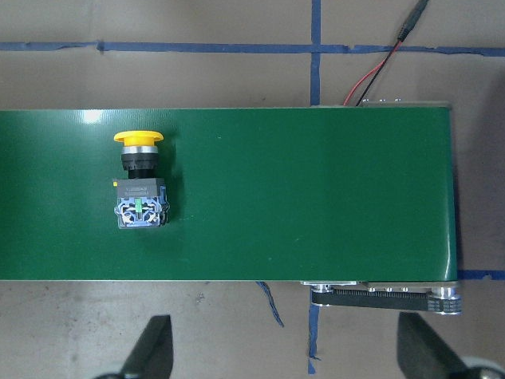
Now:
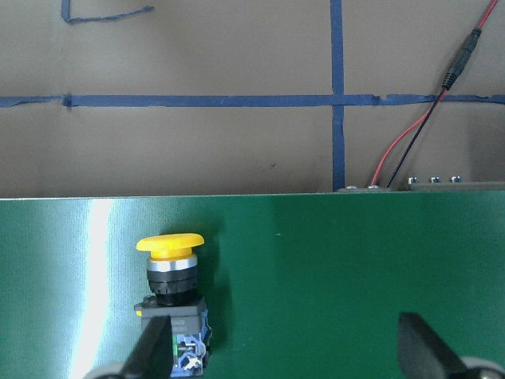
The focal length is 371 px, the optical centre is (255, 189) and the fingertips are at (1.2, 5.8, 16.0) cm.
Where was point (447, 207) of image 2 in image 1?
[390, 119]
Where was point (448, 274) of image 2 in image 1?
[386, 169]
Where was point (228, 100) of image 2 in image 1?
[229, 47]
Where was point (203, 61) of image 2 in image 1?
[210, 17]
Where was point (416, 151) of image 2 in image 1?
[376, 88]
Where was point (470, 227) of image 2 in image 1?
[408, 134]
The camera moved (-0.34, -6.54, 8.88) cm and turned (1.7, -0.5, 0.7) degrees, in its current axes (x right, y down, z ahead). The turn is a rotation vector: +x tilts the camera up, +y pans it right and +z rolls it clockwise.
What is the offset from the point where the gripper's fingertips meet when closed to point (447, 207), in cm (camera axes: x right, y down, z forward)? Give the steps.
In image 1: (390, 119)
Lens distortion: small
With the camera's turn undone = (390, 119) rotated by (-1.7, 0.5, -0.7) degrees = (392, 128)
Parallax in y = 128 - 207 = -79 px
Pixels from centre = 128 - 189 = -61 px
Depth = (focal length * move down - pixels from centre * move ahead) / parallax = (371 * (-6.54) - (-61) * 8.88) / (-79) = (-2426.34 - (-541.68)) / (-79) = -1884.66 / (-79) = 23.9 cm
Right of the camera = (x - centre x) * depth / focal length = (447 - 255) * 23.9 / 371 = 12.4 cm
Down from the camera = (y - centre y) * depth / focal length = (207 - 189) * 23.9 / 371 = 1.2 cm
From the fingertips = (right, down, depth) - fingertips = (12.4, 1.2, 23.9) - (1.2, 5.8, 16.0) = (11.2, -4.6, 7.9) cm
Between the fingers? no
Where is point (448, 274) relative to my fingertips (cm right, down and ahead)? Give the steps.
In image 1: (386, 169)
Lens distortion: small
With the camera's turn undone = (386, 169) rotated by (-1.7, 0.5, -0.7) degrees = (389, 178)
Parallax in y = 178 - 274 = -96 px
Pixels from centre = 178 - 189 = -11 px
Depth = (focal length * move down - pixels from centre * move ahead) / parallax = (371 * (-6.54) - (-11) * 8.88) / (-96) = (-2426.34 - (-97.68)) / (-96) = -2328.66 / (-96) = 24.3 cm
Right of the camera = (x - centre x) * depth / focal length = (448 - 255) * 24.3 / 371 = 12.6 cm
Down from the camera = (y - centre y) * depth / focal length = (274 - 189) * 24.3 / 371 = 5.6 cm
From the fingertips = (right, down, depth) - fingertips = (12.6, 5.6, 24.3) - (1.2, 5.8, 16.0) = (11.4, -0.2, 8.3) cm
Between the fingers? no
